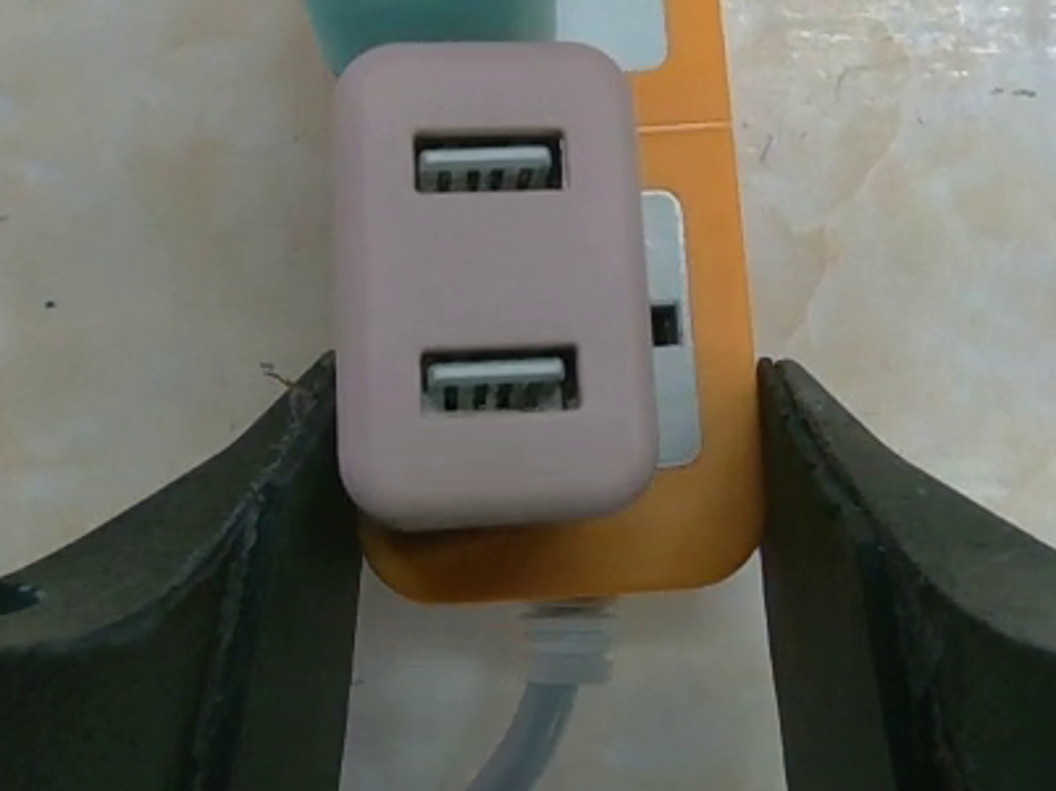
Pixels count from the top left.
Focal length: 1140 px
If the robot picked up the orange power strip, it would carry it to the pink USB plug by moving it to the left in the frame.
For the orange power strip versus the pink USB plug in the camera frame, the vertical direction is down.
the depth move for the pink USB plug to reach the orange power strip, relative to the camera, is farther
